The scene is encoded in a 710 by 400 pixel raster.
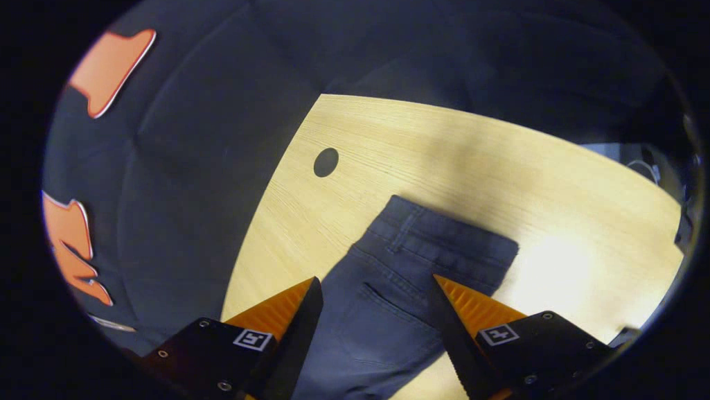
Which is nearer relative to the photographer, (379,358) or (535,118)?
(379,358)

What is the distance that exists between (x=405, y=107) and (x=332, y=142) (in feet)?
0.466

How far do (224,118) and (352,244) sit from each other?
31.4 cm

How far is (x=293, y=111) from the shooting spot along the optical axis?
1.350 ft

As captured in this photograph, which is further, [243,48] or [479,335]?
[243,48]

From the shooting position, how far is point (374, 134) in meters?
0.323

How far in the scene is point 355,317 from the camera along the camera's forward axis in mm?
244

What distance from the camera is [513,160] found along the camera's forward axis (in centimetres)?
19.5

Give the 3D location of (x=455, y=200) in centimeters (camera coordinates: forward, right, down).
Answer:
(22.6, 11.1, 0.1)

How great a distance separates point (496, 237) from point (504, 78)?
59.6 cm

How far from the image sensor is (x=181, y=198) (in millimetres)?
310

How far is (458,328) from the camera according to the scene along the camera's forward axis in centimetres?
8.1

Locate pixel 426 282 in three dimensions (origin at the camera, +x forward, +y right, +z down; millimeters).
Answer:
(209, 73, 99)

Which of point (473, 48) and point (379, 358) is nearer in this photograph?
point (379, 358)

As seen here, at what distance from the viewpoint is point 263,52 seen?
280 mm

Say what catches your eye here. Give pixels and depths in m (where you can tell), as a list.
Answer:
- bench (573,184)
- dark jeans (400,281): 0.226 m

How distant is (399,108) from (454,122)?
0.320ft

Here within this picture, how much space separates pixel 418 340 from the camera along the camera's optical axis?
189 millimetres
